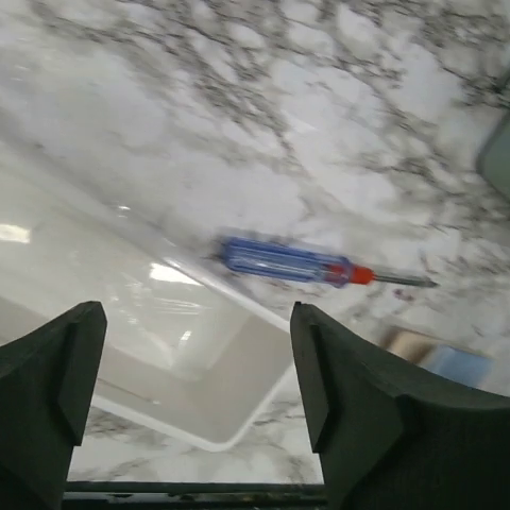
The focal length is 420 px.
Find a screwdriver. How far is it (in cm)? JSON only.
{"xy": [292, 262], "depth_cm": 28.4}
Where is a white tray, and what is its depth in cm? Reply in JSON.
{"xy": [223, 415], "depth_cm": 27.8}
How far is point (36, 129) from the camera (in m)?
0.23
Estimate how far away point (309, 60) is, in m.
0.26
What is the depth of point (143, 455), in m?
0.33
